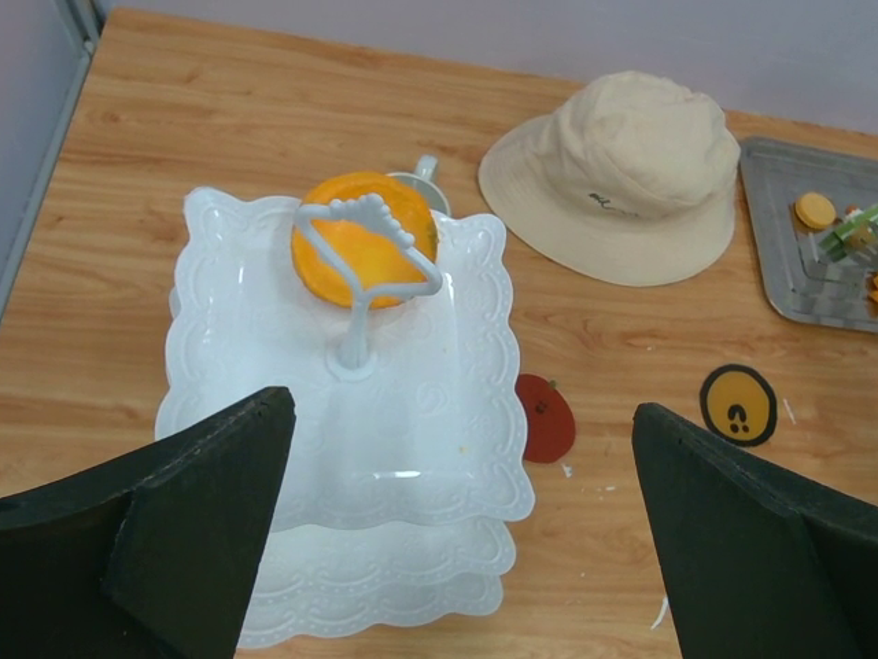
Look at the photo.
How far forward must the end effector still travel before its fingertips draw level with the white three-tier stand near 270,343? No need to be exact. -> Around 7 cm forward.
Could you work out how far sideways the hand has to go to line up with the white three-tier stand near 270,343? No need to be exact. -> 8 cm left to line up with the white three-tier stand near 270,343.
